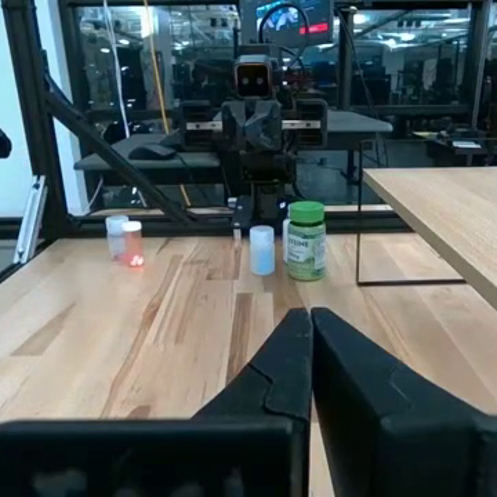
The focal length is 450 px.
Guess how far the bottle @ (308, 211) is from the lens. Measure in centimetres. 55.0 cm
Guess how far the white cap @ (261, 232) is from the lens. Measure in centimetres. 58.7 cm
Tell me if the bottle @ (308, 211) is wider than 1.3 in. yes
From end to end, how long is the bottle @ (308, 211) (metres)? 0.099 m
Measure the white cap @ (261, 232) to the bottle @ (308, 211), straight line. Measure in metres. 0.073 m
